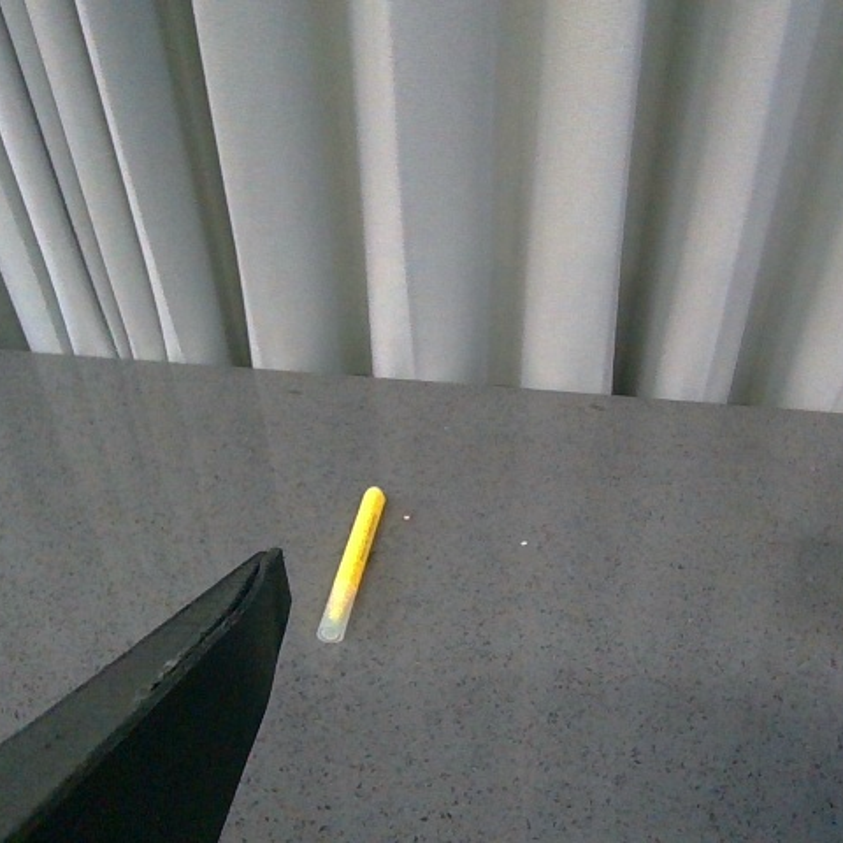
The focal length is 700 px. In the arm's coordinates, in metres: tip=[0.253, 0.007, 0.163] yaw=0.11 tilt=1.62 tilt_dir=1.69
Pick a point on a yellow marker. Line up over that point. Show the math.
Yellow marker: at (338, 606)
Spot straight below the gripper: below the picture
Offset right in the picture ≈ -0.099 m
Offset up in the picture ≈ 0.240 m
Picture right, in the arm's axes = (cos(yaw), sin(yaw)) = (cos(0.11), sin(0.11)) = (0.994, 0.110)
Picture up, in the arm's axes = (-sin(yaw), cos(yaw)) = (-0.110, 0.994)
Move = offset right × picture right + offset up × picture up = -0.099 × (0.994, 0.110) + 0.240 × (-0.110, 0.994) = (-0.125, 0.228) m
Goal = tip + move = (0.253, 0.007) + (-0.125, 0.228) = (0.128, 0.235) m
Length of the move = √((-0.125)² + 0.228²) = 0.260 m
Lined up to begin with (within 0.02 m)? 0.260 ≥ 0.02, so no
